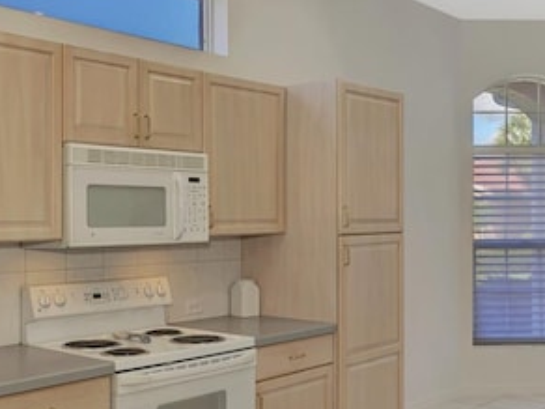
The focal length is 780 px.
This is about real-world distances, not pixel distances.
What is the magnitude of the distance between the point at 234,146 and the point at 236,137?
0.16ft

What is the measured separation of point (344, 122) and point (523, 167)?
3.10 meters

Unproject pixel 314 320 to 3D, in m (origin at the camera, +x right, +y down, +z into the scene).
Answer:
(0.21, 0.59, 3.94)

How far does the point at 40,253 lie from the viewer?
3.27 metres

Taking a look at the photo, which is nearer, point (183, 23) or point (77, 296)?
point (77, 296)

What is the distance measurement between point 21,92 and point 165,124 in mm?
752

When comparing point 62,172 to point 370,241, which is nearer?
point 62,172

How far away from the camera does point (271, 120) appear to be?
401cm

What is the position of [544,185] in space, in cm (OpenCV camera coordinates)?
(224, -15, 655)

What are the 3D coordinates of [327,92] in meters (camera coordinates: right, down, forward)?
(0.27, -0.56, 3.95)

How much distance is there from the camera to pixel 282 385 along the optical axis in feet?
11.9

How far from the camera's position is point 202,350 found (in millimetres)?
3201

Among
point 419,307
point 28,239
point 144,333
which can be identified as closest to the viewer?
point 28,239

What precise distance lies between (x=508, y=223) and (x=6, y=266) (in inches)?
180

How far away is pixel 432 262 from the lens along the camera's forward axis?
236 inches

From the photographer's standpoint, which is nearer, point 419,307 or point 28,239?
point 28,239

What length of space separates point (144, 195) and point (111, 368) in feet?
2.66

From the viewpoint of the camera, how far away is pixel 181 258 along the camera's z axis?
155 inches

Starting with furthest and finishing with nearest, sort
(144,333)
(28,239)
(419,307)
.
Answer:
(419,307), (144,333), (28,239)

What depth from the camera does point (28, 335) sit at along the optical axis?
319 centimetres

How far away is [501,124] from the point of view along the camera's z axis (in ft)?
21.6

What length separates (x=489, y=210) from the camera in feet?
21.4

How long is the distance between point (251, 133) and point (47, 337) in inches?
55.4
